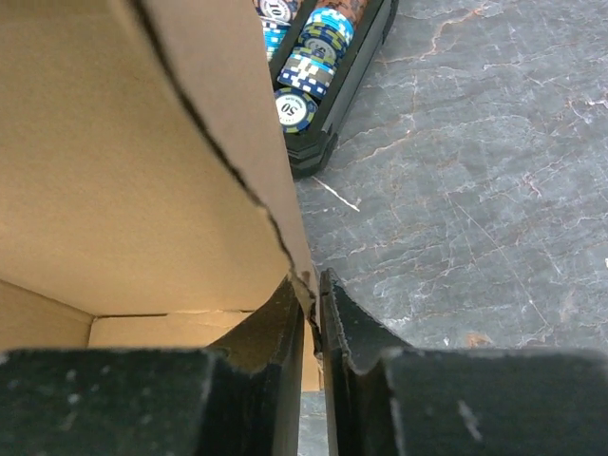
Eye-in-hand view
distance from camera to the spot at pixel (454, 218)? 33.3 centimeters.
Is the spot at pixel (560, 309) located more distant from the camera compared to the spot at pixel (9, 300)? Yes.
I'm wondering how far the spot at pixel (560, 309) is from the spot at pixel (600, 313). 3.0 centimeters.
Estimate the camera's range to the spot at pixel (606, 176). 33.4 centimeters.
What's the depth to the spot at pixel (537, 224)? 32.6 centimeters.
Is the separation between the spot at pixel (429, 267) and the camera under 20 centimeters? No.
